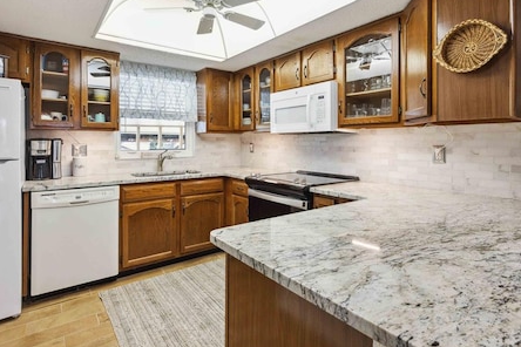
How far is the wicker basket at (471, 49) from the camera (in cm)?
149.6
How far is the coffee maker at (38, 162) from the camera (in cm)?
269.3
